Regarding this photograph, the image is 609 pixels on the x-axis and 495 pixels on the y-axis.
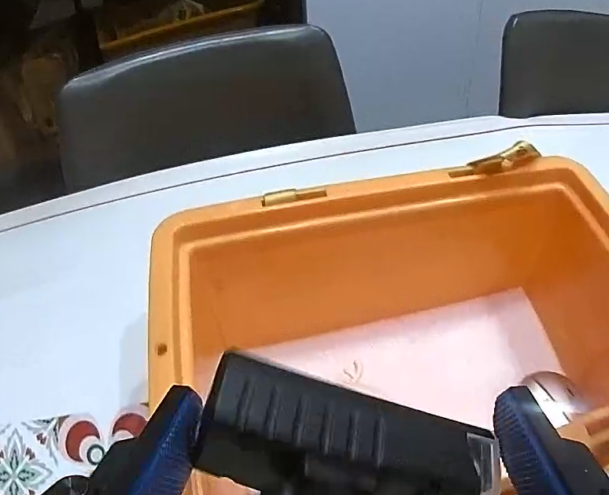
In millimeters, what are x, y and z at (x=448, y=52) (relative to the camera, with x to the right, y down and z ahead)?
(300, -423, 948)

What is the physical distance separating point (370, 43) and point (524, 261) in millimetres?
676

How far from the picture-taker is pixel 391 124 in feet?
3.403

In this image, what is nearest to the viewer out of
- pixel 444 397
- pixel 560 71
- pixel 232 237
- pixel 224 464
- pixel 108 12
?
pixel 224 464

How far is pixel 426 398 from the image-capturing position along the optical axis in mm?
336

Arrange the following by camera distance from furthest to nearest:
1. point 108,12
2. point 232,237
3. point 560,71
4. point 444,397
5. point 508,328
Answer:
point 108,12
point 560,71
point 508,328
point 444,397
point 232,237

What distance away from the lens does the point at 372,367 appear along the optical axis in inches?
14.03

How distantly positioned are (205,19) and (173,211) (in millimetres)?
587

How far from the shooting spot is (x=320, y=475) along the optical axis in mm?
90

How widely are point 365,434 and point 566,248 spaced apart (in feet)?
0.939

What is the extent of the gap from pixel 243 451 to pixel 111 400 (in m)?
0.312

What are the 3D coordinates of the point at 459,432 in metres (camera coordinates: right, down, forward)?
(0.033, 0.040, 0.097)

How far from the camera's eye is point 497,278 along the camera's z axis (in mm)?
369

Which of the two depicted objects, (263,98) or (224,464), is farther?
(263,98)

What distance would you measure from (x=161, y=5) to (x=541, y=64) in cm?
83.2

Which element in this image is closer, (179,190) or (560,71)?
(179,190)

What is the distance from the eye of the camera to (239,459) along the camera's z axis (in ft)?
0.326

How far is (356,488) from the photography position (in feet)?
0.300

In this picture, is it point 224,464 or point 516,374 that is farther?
point 516,374

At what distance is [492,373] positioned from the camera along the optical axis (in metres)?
0.343

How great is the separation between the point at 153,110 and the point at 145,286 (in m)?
0.240

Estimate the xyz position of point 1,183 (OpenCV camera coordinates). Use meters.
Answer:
(-0.746, -0.162, 1.017)

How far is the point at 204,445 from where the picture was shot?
0.327ft
